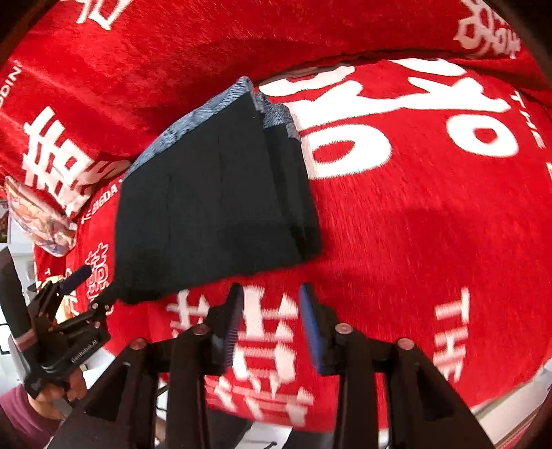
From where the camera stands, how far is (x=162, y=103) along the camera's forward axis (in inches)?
9.71

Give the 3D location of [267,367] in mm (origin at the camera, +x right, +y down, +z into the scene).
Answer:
(-4, 151, 211)

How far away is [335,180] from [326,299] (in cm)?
11.7

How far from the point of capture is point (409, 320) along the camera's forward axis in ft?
0.52

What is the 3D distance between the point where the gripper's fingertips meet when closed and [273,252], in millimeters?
33

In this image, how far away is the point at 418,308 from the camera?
0.15m

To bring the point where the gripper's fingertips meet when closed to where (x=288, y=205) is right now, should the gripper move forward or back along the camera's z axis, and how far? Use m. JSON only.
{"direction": "forward", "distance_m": 0.029}

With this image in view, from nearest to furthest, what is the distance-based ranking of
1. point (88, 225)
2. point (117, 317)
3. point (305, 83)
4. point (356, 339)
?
point (356, 339)
point (305, 83)
point (117, 317)
point (88, 225)

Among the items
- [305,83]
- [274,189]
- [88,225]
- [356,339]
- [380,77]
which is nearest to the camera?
[356,339]

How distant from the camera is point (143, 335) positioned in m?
0.34

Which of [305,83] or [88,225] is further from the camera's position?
[88,225]

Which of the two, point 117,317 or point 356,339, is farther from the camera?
point 117,317

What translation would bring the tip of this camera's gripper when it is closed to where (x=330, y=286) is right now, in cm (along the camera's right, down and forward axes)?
(5.5, 1.1, 6.3)

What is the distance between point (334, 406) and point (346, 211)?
0.22 metres

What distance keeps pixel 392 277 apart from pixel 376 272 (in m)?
0.02

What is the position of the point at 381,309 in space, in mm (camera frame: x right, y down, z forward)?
(103, 69, 170)

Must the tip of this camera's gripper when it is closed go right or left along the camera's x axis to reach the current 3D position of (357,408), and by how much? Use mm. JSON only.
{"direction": "right", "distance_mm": 23}

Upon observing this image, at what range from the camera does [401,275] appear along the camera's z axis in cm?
16.6

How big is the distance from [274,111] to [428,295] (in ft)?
0.77

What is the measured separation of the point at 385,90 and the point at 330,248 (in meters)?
0.21

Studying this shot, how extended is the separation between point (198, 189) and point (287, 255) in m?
0.10

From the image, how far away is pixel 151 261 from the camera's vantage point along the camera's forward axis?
0.21 meters

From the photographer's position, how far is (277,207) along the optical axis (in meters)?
0.15

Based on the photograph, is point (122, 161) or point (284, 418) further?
point (122, 161)

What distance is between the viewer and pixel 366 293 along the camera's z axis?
6.99 inches

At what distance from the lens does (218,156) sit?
181 millimetres

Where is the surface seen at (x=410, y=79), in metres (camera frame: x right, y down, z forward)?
(0.179, -0.200, 0.171)
